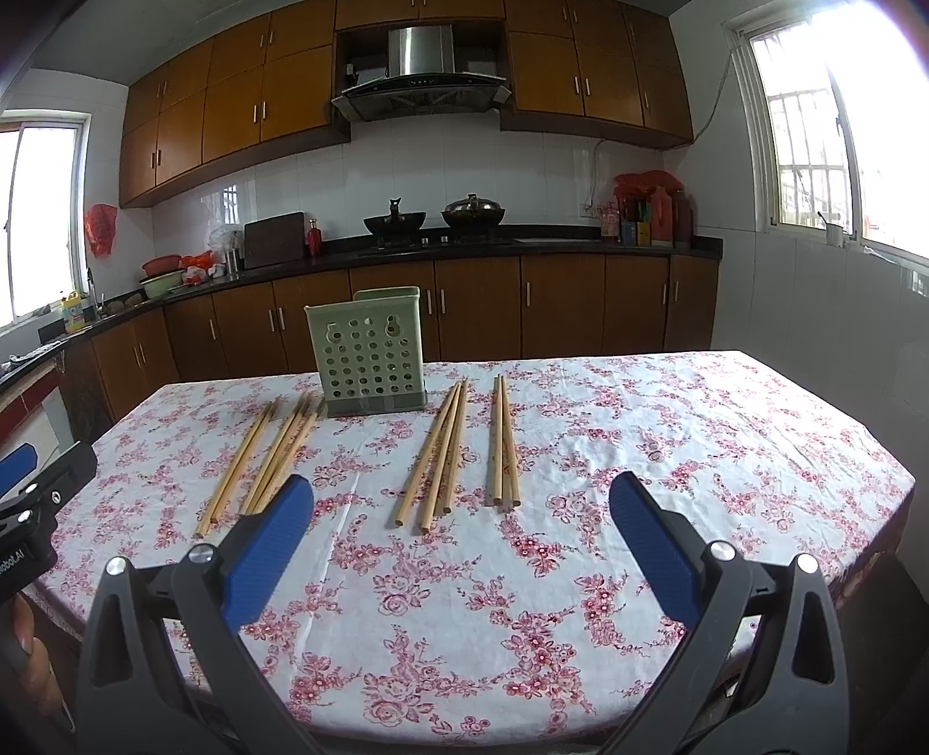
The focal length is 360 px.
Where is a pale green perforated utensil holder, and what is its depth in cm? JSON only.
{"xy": [372, 355], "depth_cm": 40.0}
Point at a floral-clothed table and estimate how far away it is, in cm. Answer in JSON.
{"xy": [668, 442], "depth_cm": 33.4}
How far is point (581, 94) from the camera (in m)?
1.327
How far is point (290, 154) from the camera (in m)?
1.637
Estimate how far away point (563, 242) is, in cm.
164.2
